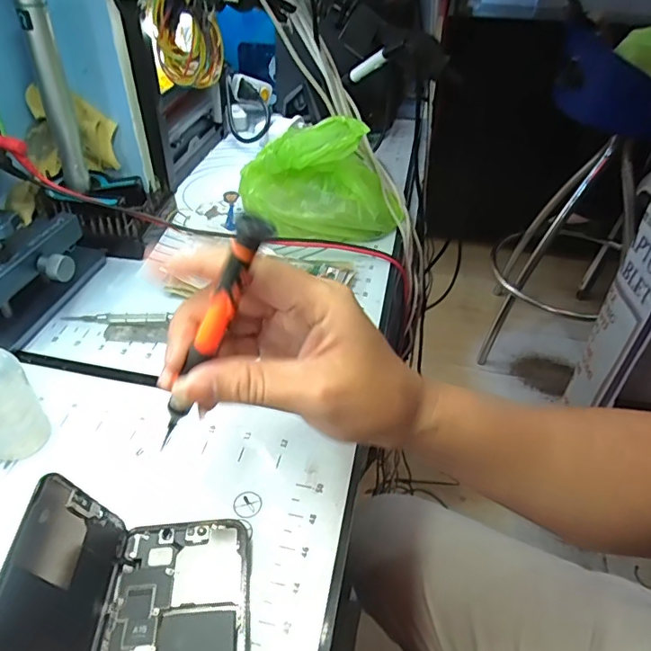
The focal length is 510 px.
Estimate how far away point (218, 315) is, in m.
0.229
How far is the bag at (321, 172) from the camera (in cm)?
48.9
